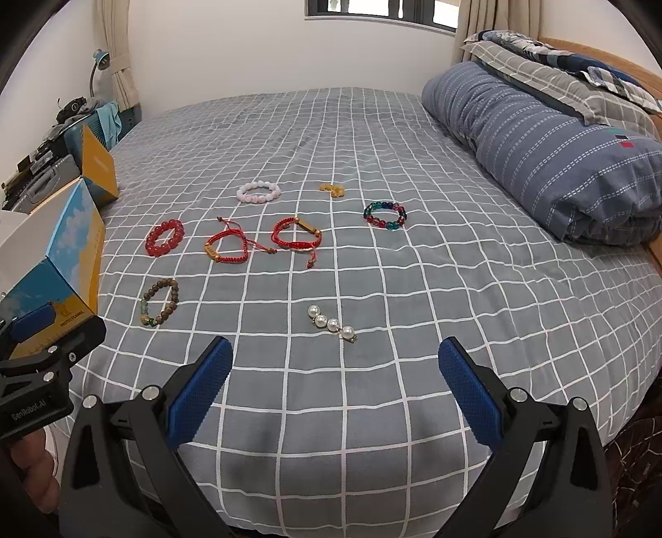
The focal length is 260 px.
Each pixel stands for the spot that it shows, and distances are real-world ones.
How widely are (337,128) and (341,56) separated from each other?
536 mm

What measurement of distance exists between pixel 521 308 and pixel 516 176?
0.283m

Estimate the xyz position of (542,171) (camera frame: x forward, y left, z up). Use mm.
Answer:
(299, -340, 163)

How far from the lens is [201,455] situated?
13.6 centimetres

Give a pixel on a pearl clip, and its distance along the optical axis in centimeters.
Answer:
(331, 323), 22.9 centimeters

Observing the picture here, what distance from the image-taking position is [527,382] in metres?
0.177

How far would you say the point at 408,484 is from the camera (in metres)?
0.130

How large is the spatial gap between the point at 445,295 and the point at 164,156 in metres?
0.851

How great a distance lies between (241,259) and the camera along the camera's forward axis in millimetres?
279

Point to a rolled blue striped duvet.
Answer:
(550, 141)

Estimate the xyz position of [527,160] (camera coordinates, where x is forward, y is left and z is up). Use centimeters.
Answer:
(32.7, -33.5, 19.2)

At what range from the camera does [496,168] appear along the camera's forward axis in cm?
43.5

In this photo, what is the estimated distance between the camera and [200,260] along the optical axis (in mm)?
280

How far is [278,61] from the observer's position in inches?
33.41

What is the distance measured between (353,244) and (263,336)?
0.502 feet

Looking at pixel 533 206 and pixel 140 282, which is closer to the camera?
pixel 140 282

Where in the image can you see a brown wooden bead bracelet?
(159, 302)

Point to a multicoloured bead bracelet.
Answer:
(385, 214)

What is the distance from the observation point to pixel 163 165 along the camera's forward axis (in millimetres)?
552

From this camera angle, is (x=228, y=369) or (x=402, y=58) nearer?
(x=228, y=369)

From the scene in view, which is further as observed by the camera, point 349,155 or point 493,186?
point 349,155

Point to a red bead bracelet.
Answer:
(164, 237)
